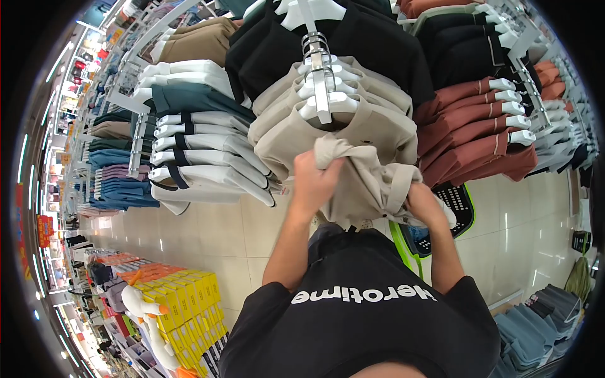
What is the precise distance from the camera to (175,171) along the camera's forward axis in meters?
0.471

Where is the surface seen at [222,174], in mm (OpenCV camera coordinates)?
(-264, -80, 525)

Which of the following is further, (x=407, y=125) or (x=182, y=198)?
(x=182, y=198)

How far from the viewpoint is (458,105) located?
367 millimetres

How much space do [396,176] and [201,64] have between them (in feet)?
2.018

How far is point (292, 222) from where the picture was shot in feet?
1.072

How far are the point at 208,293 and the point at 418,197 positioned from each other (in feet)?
6.410

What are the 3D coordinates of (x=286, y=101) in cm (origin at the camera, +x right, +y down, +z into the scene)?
(-6.0, -24.0, 41.5)

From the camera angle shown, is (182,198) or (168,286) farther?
(168,286)

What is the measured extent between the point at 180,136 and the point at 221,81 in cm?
22.2

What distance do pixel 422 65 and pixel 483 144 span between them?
0.888 feet

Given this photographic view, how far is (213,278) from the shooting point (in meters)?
1.701

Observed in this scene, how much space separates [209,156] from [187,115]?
6.89 inches

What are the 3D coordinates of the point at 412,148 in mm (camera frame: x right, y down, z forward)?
(313, -166, 523)

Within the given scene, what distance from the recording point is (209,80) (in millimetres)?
425

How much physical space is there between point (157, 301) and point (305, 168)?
1514mm

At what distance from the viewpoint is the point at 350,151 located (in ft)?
0.891

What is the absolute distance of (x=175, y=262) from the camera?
6.533ft

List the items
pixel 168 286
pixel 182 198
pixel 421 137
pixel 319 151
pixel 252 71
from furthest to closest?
pixel 168 286 → pixel 182 198 → pixel 421 137 → pixel 252 71 → pixel 319 151

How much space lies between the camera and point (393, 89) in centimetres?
40.1

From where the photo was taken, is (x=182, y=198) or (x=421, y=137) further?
(x=182, y=198)

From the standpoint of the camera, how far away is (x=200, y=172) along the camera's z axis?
1.672 ft

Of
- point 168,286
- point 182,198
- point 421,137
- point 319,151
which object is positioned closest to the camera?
point 319,151
